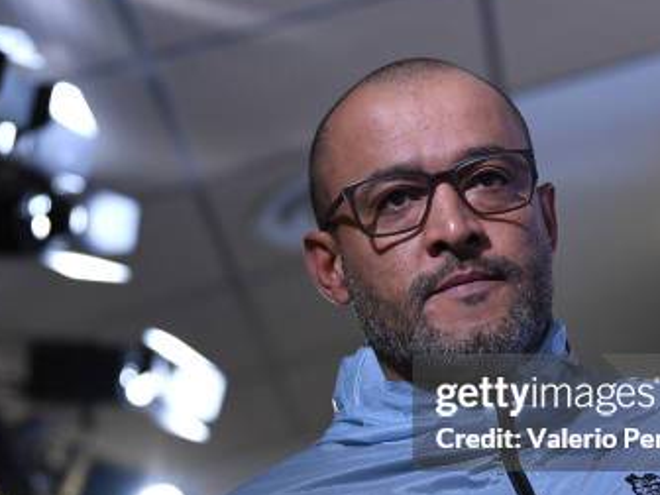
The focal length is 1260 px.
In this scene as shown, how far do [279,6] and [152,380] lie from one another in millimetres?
1564

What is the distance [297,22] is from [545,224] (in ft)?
8.39

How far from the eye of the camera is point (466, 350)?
2.79 ft

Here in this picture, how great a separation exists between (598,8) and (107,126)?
1443mm

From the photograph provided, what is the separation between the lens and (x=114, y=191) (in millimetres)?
3907

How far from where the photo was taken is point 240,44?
342cm

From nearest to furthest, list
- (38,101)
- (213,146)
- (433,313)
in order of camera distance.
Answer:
(433,313) < (38,101) < (213,146)

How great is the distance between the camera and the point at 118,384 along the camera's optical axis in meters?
4.31

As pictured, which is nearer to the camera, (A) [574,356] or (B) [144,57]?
(A) [574,356]

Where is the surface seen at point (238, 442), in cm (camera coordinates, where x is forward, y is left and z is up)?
(569, 42, -89)

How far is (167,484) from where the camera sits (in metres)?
5.31

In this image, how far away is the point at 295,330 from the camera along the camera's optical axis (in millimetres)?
4804

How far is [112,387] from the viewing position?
431 centimetres

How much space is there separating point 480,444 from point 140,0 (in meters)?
2.55

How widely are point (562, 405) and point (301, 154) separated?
3.05 m

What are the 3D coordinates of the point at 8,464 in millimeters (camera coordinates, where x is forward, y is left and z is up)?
(4212, 1086, -734)

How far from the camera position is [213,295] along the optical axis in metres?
4.51

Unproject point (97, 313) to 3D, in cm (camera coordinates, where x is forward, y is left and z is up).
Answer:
(453, 84, -24)

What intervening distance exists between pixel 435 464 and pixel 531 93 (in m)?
3.11

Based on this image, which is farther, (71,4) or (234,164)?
(234,164)

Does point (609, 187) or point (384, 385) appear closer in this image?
point (384, 385)

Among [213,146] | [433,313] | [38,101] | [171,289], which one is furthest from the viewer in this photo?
[171,289]

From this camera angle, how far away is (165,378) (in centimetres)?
439
